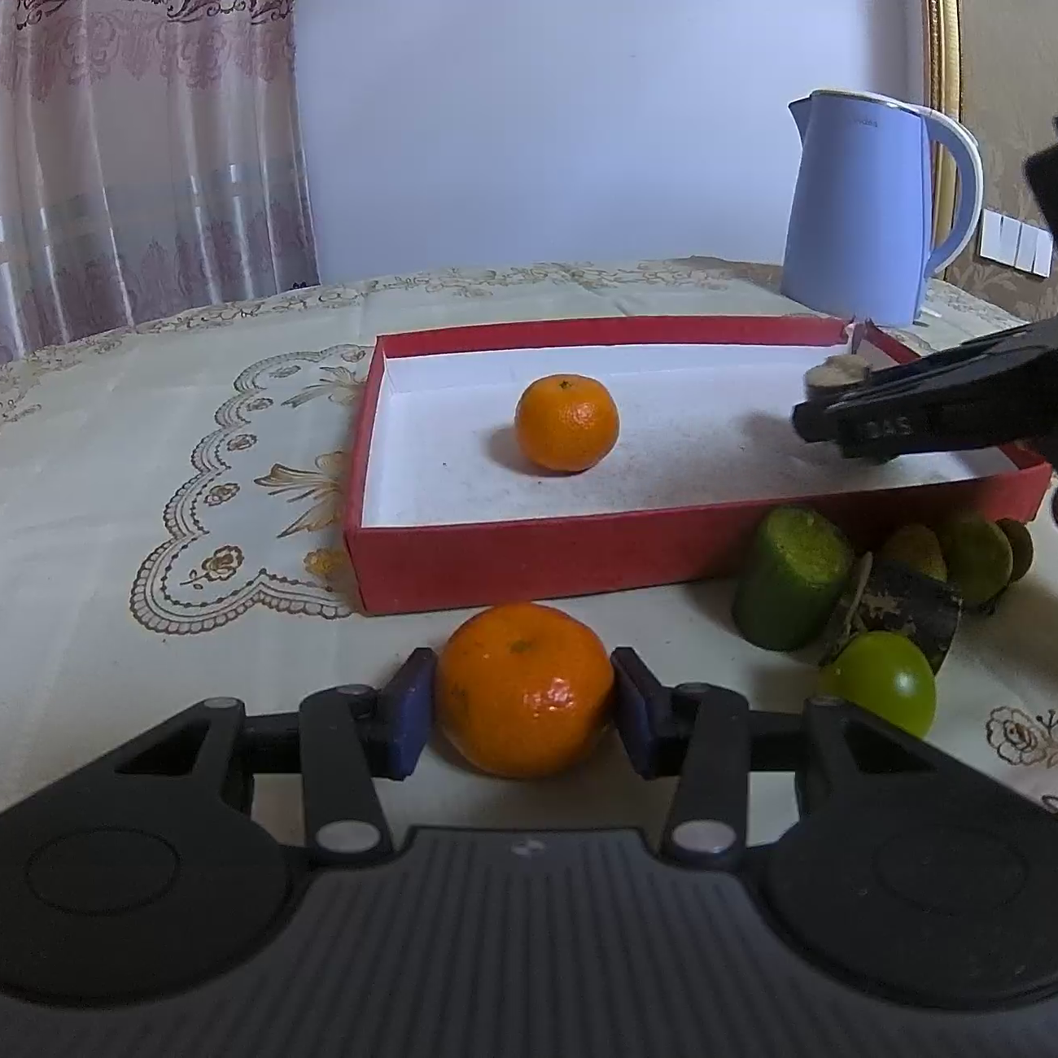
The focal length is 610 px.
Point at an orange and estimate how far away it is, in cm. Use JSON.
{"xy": [524, 677], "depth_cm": 12.6}
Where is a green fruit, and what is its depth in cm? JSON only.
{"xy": [880, 674], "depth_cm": 12.9}
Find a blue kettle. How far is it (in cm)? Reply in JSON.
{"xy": [859, 251], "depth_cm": 46.6}
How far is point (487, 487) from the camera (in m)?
0.247
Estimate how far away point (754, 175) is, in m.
0.951
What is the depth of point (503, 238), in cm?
111.7
